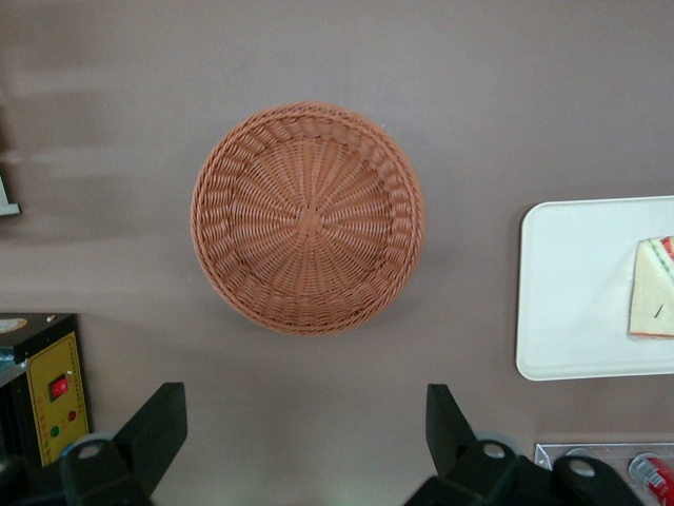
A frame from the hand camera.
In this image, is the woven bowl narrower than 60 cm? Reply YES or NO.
YES
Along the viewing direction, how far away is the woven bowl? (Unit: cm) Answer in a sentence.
The woven bowl sits about 54.5 cm away.
